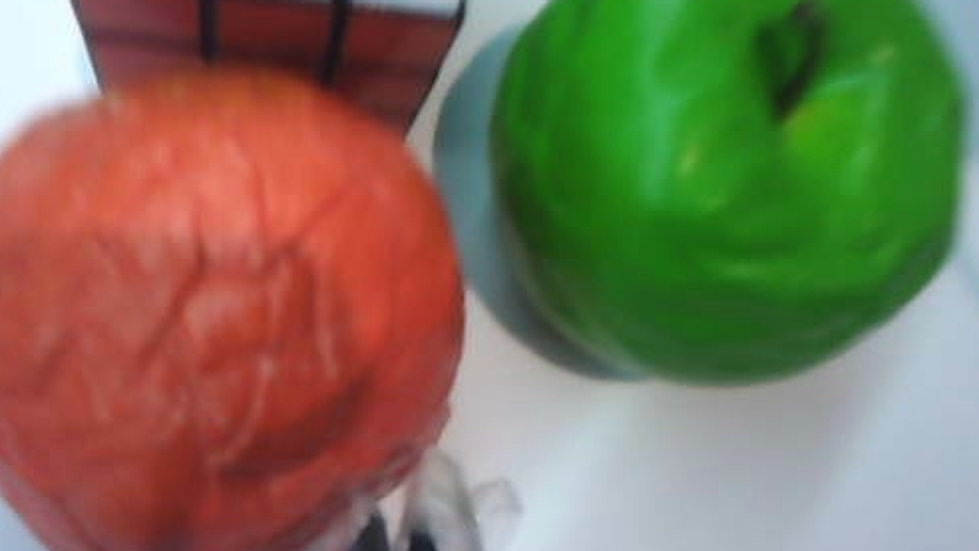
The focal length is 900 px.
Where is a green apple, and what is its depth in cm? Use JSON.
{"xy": [733, 136], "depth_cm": 12.8}
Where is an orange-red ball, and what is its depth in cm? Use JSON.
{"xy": [207, 337], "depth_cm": 10.5}
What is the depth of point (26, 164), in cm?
11.4
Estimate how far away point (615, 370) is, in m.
0.19
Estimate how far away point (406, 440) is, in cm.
12.3
